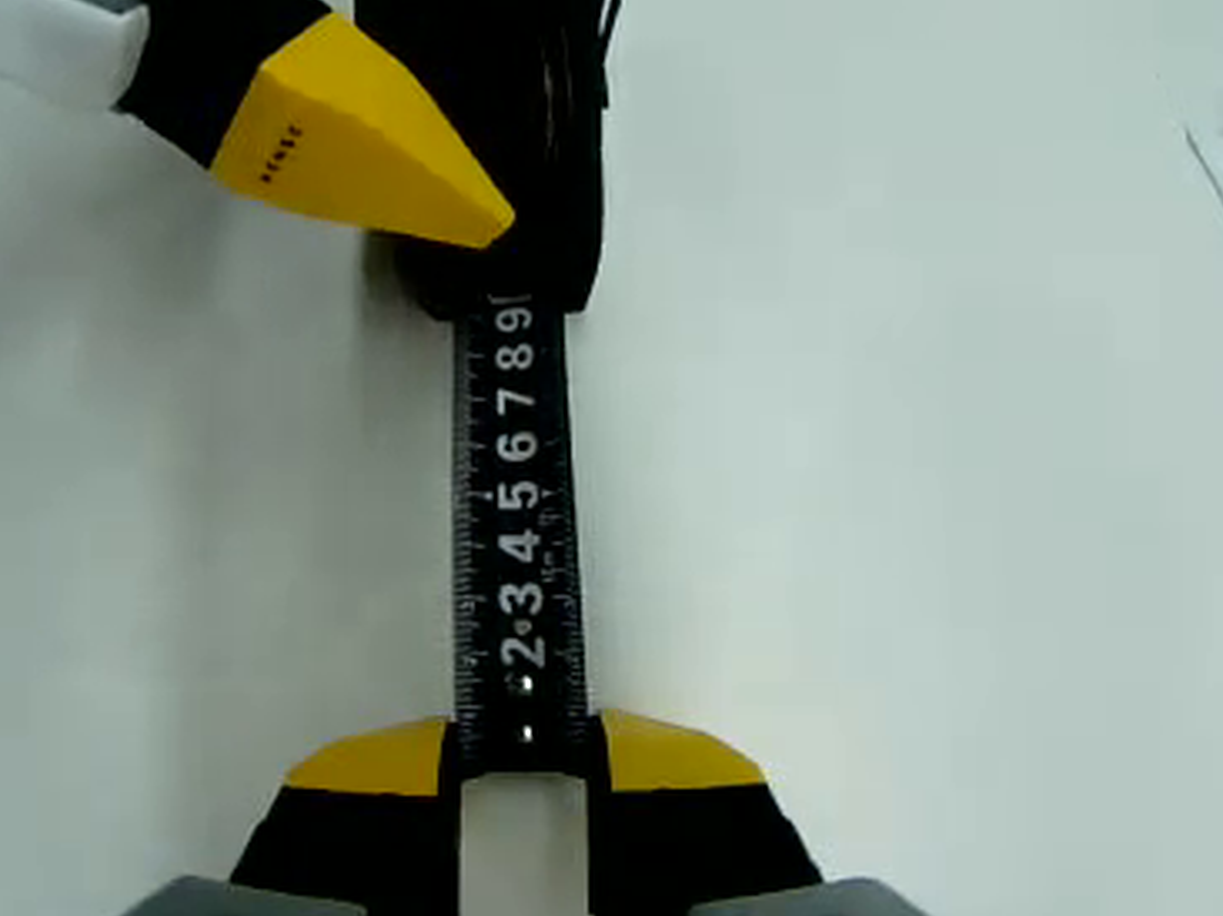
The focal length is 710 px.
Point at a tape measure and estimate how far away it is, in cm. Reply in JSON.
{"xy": [522, 713], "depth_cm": 11.1}
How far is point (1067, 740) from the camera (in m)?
0.107
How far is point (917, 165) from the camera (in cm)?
17.0
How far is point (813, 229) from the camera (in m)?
0.164
